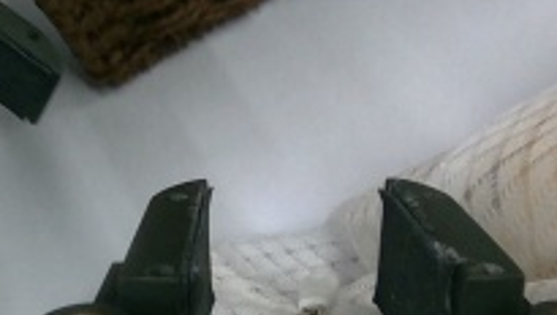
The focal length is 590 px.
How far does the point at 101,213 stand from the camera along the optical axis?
204 mm

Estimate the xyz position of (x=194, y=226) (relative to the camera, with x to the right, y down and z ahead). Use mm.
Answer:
(-13, 10, 87)

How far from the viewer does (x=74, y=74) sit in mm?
237

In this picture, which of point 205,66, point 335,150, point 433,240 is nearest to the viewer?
point 433,240

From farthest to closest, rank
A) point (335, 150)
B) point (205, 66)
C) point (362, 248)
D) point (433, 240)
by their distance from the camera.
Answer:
point (205, 66) → point (335, 150) → point (362, 248) → point (433, 240)

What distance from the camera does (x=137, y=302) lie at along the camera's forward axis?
0.072 metres

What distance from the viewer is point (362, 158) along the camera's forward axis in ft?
0.654

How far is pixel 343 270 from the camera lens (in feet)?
0.588

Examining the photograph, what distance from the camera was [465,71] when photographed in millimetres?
210

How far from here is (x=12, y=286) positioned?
19.7cm

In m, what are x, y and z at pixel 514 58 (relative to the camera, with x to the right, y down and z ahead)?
(0.081, -0.034, 0.210)

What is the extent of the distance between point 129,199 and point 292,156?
59 millimetres

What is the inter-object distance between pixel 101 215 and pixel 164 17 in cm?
7.4

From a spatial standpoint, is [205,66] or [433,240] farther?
[205,66]

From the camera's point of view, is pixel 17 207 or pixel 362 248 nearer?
pixel 362 248

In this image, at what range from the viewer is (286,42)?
228 millimetres

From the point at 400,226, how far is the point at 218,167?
12.1 centimetres

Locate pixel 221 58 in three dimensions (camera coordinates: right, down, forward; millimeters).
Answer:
(-22, -37, 229)

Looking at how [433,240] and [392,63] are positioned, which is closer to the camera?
[433,240]

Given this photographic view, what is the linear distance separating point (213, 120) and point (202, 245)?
0.130 m

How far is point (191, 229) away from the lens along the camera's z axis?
0.086 meters

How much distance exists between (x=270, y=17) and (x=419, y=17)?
5.6 cm
